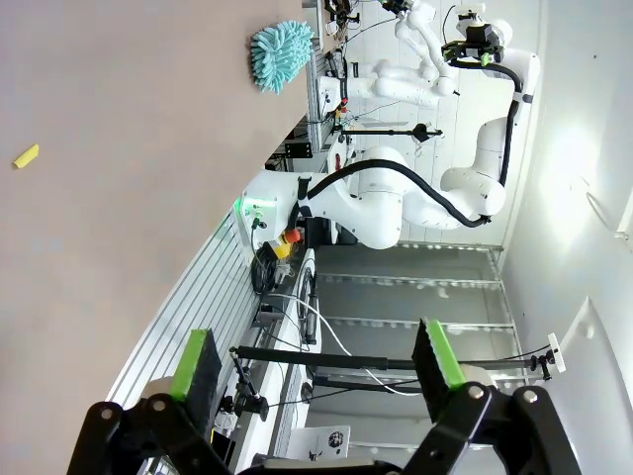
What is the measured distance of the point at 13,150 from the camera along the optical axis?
0.523ft

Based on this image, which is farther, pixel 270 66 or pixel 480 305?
pixel 480 305

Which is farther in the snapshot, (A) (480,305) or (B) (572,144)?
(A) (480,305)

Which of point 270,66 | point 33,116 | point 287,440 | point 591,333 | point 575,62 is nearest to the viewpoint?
point 33,116

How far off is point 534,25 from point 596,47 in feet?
2.837

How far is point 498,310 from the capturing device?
3.062 meters

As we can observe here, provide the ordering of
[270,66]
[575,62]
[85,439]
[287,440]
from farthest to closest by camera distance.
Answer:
[575,62] → [287,440] → [270,66] → [85,439]

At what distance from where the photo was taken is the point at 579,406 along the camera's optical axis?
1.646 metres

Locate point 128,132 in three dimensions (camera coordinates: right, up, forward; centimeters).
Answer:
(-16.4, 9.6, 27.2)

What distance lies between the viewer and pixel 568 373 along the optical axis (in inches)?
73.65

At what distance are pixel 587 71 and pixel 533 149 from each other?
1.075 metres

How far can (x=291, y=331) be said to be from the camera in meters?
1.082

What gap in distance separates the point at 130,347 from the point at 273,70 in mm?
481

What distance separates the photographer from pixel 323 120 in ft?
6.117

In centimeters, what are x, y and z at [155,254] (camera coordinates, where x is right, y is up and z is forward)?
(-15.8, -1.2, 33.0)

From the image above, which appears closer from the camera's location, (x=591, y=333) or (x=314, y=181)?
(x=314, y=181)

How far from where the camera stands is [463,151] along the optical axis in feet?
10.138

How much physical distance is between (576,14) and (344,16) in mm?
1941

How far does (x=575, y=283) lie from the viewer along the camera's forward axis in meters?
2.063

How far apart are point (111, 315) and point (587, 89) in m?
2.957

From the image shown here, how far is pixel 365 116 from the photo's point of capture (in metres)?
3.096

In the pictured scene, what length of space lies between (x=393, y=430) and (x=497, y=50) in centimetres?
248.8

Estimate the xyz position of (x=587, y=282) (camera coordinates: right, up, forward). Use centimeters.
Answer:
(181.2, -26.5, 189.7)
